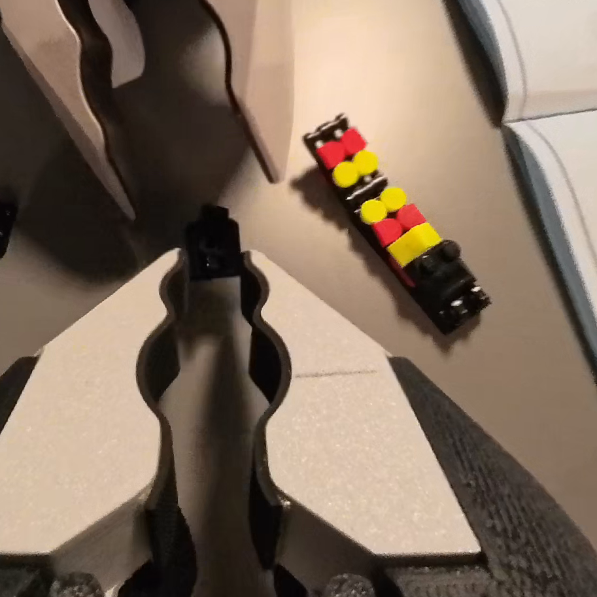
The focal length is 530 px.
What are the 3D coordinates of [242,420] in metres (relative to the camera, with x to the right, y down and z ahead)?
(-0.018, 0.036, 0.156)

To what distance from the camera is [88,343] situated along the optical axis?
9.4 cm

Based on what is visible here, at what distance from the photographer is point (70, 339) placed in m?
0.095

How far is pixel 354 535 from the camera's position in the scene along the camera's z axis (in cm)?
6.7

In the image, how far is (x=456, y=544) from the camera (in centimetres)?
6.9

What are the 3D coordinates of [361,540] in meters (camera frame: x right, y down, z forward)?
(0.007, 0.030, 0.067)

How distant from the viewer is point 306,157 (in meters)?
0.189

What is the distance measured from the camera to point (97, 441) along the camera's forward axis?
0.246 ft

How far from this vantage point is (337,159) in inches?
6.88

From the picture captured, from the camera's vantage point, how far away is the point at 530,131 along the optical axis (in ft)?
0.652

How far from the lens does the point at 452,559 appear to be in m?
0.067
